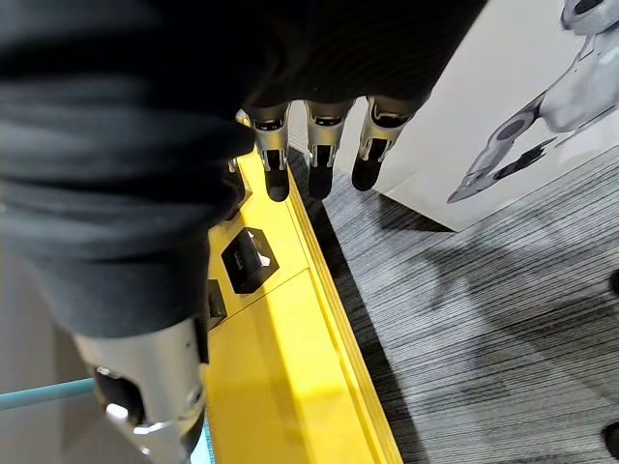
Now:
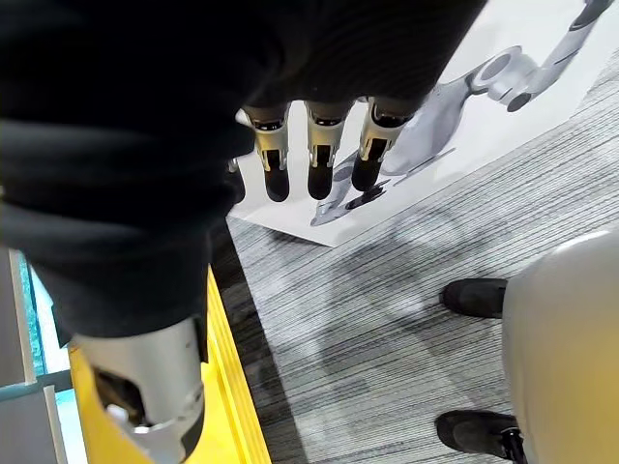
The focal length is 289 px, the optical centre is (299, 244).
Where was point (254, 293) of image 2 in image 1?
[361, 285]
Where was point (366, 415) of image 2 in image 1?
[506, 421]
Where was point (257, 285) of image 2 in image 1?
[364, 277]
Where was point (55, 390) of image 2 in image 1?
hidden
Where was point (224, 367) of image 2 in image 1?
[348, 356]
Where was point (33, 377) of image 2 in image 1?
hidden
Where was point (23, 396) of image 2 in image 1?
hidden
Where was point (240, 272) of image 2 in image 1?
[344, 264]
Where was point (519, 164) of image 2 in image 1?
out of view
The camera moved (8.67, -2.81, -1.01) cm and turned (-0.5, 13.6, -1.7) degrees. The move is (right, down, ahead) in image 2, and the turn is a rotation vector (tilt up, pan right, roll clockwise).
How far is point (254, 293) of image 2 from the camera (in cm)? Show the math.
In image 1: (361, 285)
Lens distortion: small
Corrected for the turn = (361, 285) rotated by (0.5, -13.6, 1.7) degrees = (290, 282)
Disparity in x = 290 - 254 = 36 px
Pixels from centre = 290 - 299 = -9 px
Depth = (focal length × move right - pixels from centre × move ahead) / disparity = (289 × 8.67 - (-9) × (-1.01)) / 36 = (2505.63 - 9.09) / 36 = 2496.54 / 36 = 69.3 cm
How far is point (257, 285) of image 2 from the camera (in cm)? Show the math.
In image 1: (364, 277)
Lens distortion: small
Corrected for the turn = (364, 277) rotated by (0.5, -13.6, 1.7) degrees = (293, 275)
Disparity in x = 293 - 257 = 36 px
Pixels from centre = 293 - 299 = -6 px
Depth = (focal length × move right - pixels from centre × move ahead) / disparity = (289 × 8.67 - (-6) × (-1.01)) / 36 = (2505.63 - 6.06) / 36 = 2499.57 / 36 = 69.4 cm
